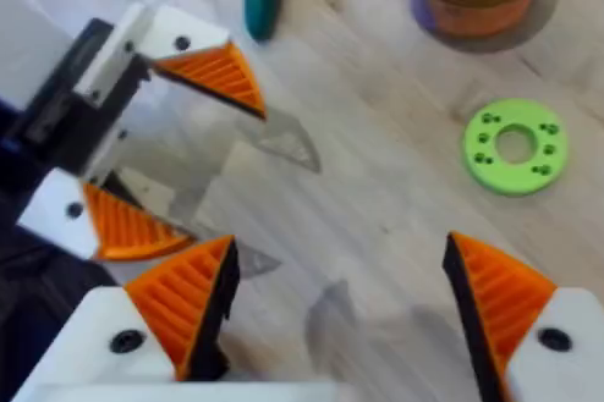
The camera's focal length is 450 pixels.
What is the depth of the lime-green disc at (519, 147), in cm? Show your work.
Real size: about 8.8 cm
Edge pixels: (464, 147), (567, 147)
Size in the image = 567 - 464 = 103 px
Depth = focal length * real size / size in the image = 450 * 8.8 / 103 = 38.4 cm
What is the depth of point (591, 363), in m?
0.11
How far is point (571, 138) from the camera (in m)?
0.41
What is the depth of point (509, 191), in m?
0.40
